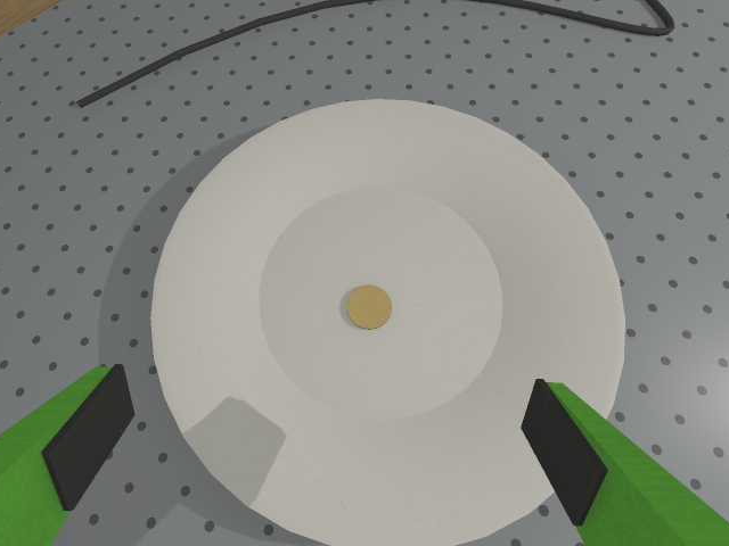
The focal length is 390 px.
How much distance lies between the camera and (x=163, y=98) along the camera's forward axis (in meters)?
0.210

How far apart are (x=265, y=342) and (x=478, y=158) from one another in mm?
125

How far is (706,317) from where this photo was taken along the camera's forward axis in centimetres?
17.1

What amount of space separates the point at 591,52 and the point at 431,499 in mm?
240

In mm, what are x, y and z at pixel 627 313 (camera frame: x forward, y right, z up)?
(172, 110, -17)

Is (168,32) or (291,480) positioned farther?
(168,32)

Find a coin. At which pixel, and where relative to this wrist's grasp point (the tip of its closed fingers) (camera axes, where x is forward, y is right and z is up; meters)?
(369, 307), offset (0.068, 0.010, 0.016)

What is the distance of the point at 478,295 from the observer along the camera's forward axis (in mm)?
169

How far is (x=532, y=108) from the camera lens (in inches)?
8.24

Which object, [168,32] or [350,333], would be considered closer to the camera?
[350,333]

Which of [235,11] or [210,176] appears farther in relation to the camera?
[235,11]

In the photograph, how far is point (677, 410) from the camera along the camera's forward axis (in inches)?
6.23

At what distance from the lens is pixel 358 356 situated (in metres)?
0.159

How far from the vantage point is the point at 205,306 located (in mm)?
157

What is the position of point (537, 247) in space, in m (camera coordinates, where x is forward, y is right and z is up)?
(0.169, 0.072, 0.011)

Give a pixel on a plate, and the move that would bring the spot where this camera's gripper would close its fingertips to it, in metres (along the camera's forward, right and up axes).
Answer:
(411, 382), offset (0.059, 0.027, -0.013)

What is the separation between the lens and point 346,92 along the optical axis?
0.697 ft

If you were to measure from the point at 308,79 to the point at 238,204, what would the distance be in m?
0.092

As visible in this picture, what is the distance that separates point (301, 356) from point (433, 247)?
0.075 m
